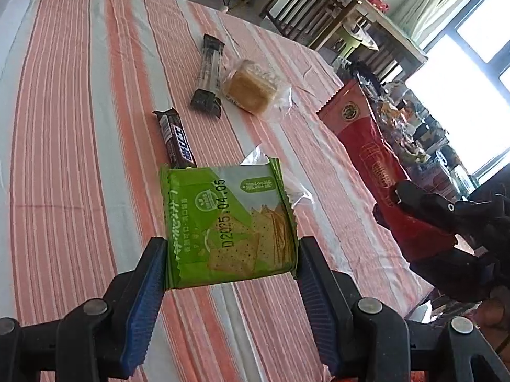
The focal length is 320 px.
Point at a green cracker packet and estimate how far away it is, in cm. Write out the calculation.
Location: (228, 224)
Opposite edges: (166, 228), (293, 216)
Apparent span = √((293 - 166)² + (228 - 216)²) = 128 px
Physical span ≈ 4.9 cm
Distance = focal length · physical span / apparent span = 320 · 4.9 / 128 = 12.2 cm
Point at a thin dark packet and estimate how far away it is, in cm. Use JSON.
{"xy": [207, 76], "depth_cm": 45.9}
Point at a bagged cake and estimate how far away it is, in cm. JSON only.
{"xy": [249, 89], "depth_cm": 45.7}
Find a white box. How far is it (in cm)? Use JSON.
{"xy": [6, 13], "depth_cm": 19.9}
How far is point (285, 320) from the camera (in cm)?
29.2
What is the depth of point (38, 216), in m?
0.223
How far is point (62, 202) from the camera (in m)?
0.242
